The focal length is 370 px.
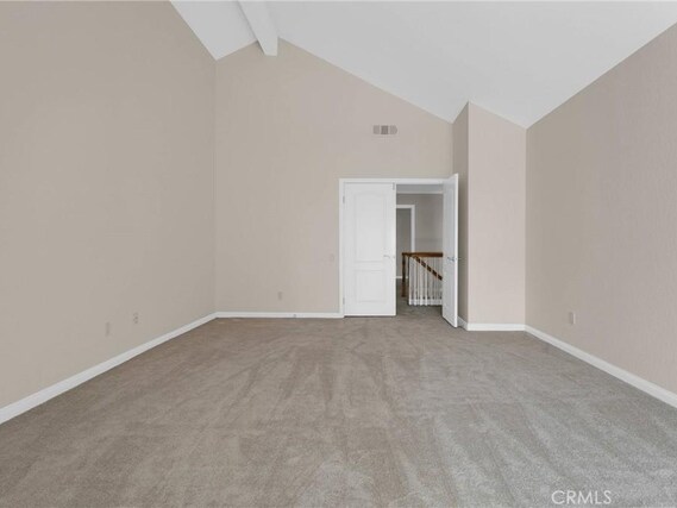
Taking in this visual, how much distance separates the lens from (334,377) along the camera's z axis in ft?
10.2

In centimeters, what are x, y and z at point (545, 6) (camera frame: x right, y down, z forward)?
(163, -195, 300)

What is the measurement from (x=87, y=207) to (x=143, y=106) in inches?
55.4

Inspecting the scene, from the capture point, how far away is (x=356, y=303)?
5.92 m

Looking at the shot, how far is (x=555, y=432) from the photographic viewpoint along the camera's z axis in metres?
2.23

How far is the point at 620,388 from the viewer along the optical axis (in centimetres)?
295

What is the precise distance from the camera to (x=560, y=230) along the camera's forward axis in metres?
4.10

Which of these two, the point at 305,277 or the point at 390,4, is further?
the point at 305,277

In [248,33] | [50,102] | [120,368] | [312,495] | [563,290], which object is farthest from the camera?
[248,33]

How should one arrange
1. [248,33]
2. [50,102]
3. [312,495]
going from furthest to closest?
[248,33] → [50,102] → [312,495]

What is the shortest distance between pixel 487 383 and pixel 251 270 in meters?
3.79

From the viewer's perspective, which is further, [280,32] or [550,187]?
[280,32]

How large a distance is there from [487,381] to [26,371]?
3.40m

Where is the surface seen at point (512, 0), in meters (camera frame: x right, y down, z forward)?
(1.42, -2.08, 3.11)

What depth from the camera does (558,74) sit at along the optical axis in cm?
366

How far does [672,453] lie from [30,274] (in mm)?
4009

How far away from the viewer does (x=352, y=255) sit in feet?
19.4

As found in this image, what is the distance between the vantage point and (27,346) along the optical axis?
246cm

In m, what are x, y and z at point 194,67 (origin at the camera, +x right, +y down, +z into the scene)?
(-1.97, -2.54, 4.97)

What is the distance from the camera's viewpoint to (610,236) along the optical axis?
3.32 m

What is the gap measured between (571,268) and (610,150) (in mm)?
1197

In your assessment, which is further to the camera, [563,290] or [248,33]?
[248,33]

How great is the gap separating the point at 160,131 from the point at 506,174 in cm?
430
